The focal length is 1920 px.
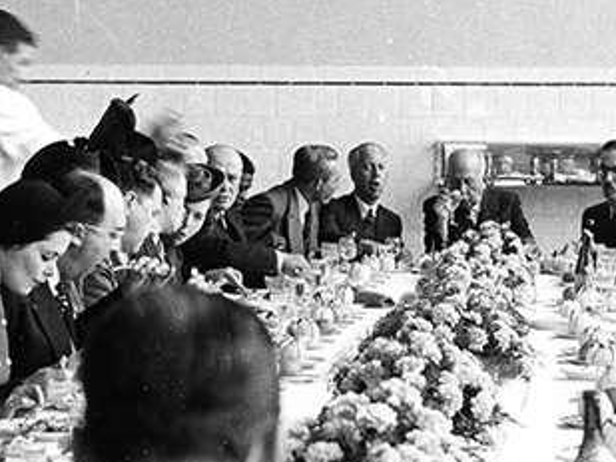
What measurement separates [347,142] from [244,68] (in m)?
0.74

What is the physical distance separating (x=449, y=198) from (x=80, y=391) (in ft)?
27.4

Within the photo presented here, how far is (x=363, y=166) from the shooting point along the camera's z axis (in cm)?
1025

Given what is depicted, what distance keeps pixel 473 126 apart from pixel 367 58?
73 centimetres

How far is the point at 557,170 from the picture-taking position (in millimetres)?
10953

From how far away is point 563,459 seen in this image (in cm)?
376

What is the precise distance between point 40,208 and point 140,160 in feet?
6.33

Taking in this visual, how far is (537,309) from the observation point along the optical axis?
7.24 meters

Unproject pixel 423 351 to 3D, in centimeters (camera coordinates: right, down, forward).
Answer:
(21, 22, 349)

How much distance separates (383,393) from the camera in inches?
113

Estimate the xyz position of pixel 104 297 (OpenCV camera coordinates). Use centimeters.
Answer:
(-66, 22, 633)

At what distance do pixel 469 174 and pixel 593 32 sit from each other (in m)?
1.54

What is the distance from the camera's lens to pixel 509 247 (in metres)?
9.18

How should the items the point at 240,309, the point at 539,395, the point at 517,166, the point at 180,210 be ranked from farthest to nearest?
the point at 517,166 > the point at 180,210 > the point at 539,395 > the point at 240,309

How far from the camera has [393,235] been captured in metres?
10.6

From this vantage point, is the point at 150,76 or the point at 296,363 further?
the point at 150,76

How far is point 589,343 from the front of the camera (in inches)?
211

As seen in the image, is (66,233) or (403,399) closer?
(403,399)

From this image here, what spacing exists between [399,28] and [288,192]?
1.84 m

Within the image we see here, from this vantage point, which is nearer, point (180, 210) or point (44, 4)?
point (180, 210)

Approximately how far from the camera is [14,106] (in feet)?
25.7

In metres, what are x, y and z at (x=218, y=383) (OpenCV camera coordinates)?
(-0.08, 0.13, 1.66)

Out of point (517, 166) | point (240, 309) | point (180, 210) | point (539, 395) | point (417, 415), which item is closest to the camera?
point (240, 309)
